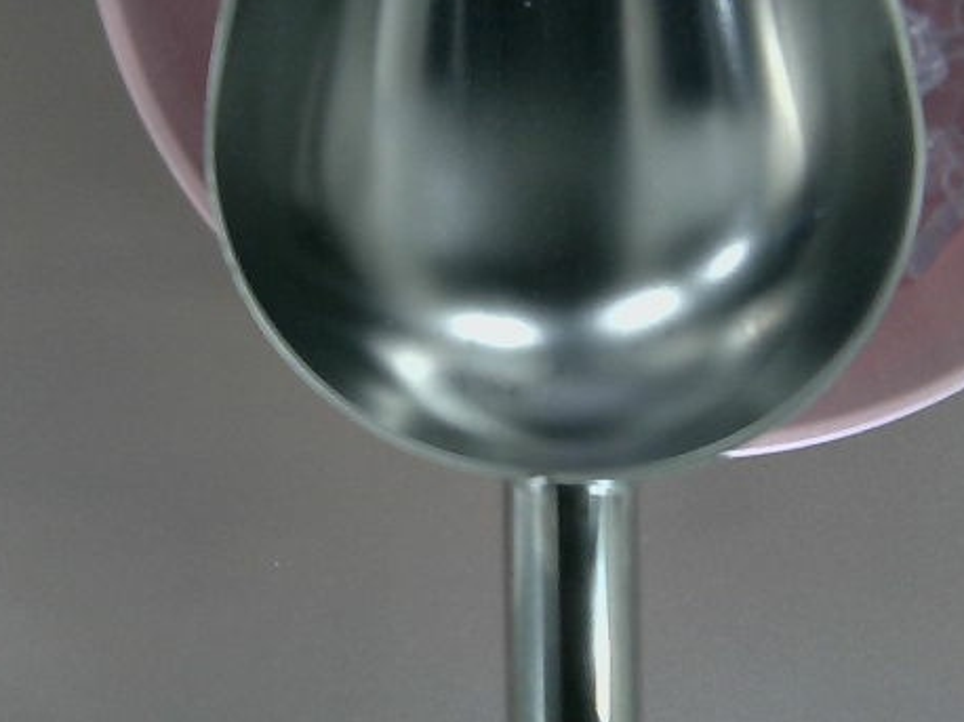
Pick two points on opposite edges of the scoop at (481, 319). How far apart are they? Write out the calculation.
Physical size ≈ 8.2 cm
Endpoints: (259, 319), (870, 319)
Size in the image = 870 - 259 = 611 px
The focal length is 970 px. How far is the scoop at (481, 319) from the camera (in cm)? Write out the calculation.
Distance from the camera = focal length × physical size / size in the image = 970 × 8.2 / 611 = 13.0 cm
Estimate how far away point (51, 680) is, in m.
0.262
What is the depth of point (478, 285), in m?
0.142
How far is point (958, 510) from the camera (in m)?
0.264
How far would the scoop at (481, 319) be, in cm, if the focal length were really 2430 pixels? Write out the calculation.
Distance from the camera = focal length × physical size / size in the image = 2430 × 8.2 / 611 = 32.6 cm
